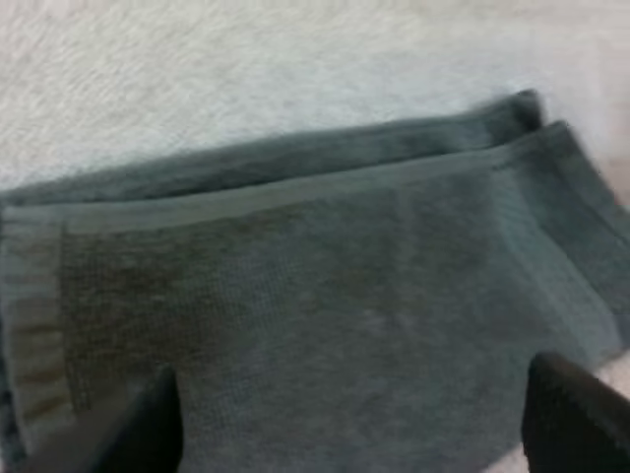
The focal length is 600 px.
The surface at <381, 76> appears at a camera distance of 24.9 cm.
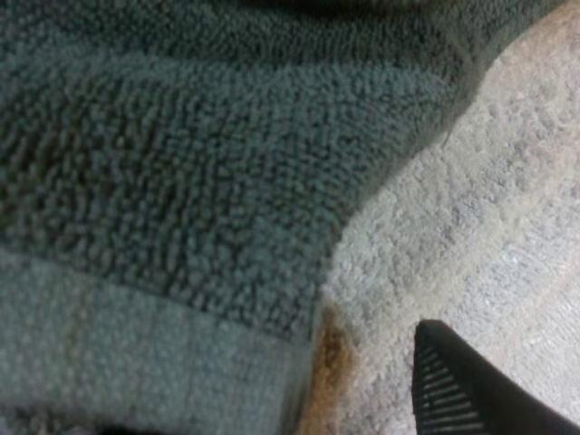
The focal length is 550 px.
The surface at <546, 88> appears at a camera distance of 18.8 cm.
